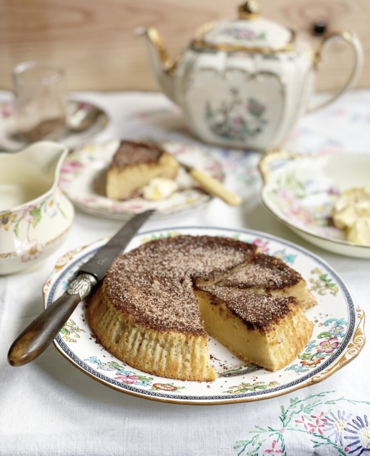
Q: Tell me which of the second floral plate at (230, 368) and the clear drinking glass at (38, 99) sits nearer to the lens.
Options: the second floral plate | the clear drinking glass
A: the second floral plate
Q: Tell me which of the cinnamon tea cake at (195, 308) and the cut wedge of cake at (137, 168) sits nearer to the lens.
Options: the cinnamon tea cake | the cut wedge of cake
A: the cinnamon tea cake
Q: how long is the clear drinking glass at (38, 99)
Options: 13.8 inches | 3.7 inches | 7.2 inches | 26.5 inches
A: 3.7 inches
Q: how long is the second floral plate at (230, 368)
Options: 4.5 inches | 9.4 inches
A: 9.4 inches
